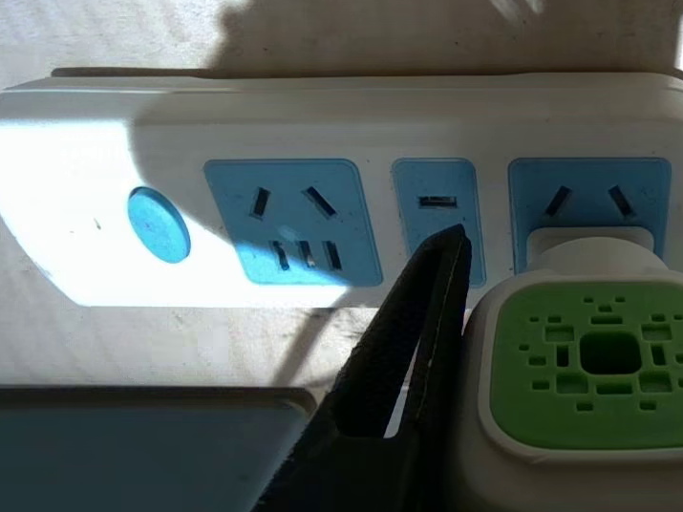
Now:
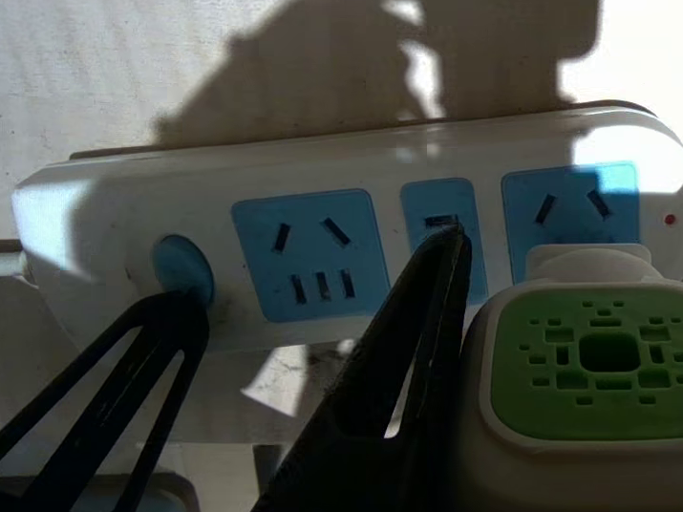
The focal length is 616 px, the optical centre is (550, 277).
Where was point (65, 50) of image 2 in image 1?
out of view
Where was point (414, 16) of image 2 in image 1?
out of view
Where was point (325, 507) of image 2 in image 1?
on the gripper
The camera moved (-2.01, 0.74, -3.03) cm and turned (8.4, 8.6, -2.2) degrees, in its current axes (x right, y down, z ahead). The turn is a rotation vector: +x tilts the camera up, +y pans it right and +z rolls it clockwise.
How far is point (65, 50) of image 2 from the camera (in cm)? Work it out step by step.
In image 1: out of view, so can't triangulate
Depth ≈ 18.3 cm
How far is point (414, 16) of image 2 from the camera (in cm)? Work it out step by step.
In image 1: out of view, so can't triangulate
Depth ≈ 18.2 cm
